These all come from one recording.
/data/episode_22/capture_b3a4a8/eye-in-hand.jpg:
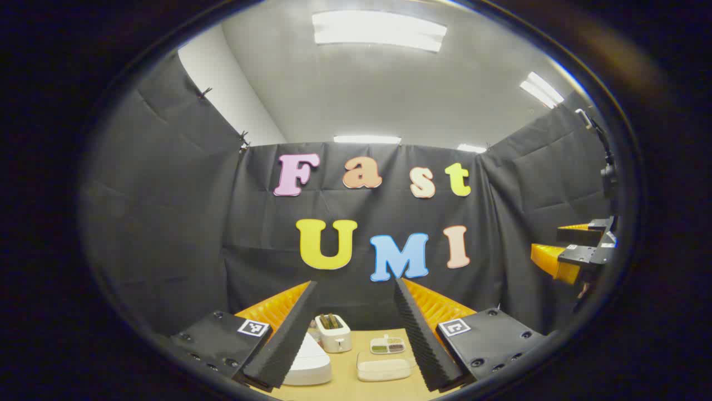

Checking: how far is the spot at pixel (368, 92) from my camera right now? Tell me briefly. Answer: Close to 2.099 meters.
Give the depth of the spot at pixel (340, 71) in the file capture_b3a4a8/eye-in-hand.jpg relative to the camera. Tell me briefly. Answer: About 1.725 meters from the camera.
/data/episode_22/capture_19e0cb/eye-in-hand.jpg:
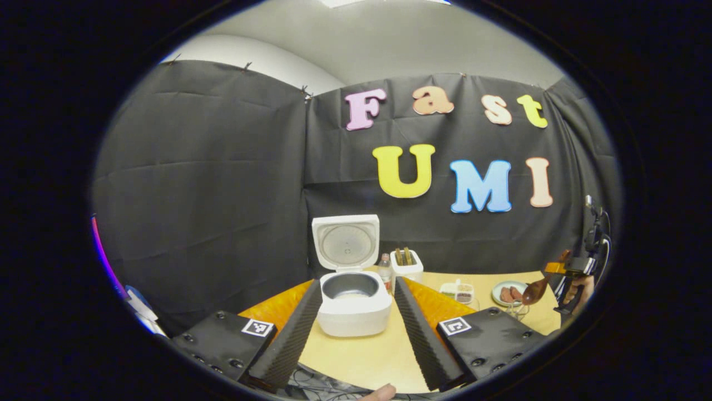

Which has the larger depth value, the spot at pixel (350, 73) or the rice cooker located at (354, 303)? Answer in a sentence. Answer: The farther one is the spot at pixel (350, 73).
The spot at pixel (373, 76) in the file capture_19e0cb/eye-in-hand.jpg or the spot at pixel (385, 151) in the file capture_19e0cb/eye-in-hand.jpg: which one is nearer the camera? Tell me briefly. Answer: The spot at pixel (385, 151) in the file capture_19e0cb/eye-in-hand.jpg.
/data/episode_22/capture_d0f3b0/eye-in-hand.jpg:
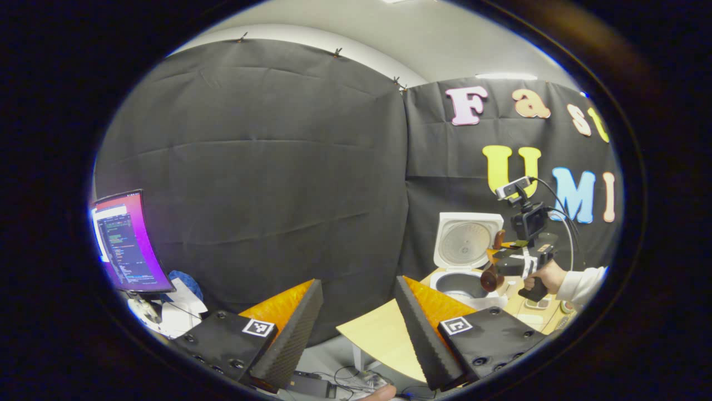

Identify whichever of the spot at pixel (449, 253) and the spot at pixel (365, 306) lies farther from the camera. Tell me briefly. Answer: Looks like the spot at pixel (365, 306).
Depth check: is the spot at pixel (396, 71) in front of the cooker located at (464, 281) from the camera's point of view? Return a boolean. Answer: False
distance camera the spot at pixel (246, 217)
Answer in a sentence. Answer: It's roughly 0.588 meters from the lens.
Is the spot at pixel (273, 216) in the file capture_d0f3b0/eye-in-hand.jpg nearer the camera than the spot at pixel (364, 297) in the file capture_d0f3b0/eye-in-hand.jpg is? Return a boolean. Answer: True
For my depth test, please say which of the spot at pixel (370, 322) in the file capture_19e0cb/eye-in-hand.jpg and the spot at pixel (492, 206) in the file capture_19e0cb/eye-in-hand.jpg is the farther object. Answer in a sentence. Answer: It would be the spot at pixel (492, 206) in the file capture_19e0cb/eye-in-hand.jpg.
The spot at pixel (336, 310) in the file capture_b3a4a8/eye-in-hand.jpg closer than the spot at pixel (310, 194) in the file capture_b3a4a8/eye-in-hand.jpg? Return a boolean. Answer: True
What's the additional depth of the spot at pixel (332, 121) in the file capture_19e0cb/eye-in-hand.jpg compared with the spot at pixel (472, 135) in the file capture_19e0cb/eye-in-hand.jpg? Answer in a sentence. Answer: It's 0.423 meters farther away.
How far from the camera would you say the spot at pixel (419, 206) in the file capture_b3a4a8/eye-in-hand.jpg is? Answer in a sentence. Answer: I'd estimate 1.089 meters.
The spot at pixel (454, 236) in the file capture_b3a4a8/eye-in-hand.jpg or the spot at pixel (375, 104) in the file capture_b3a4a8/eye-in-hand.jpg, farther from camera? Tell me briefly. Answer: The spot at pixel (375, 104) in the file capture_b3a4a8/eye-in-hand.jpg.
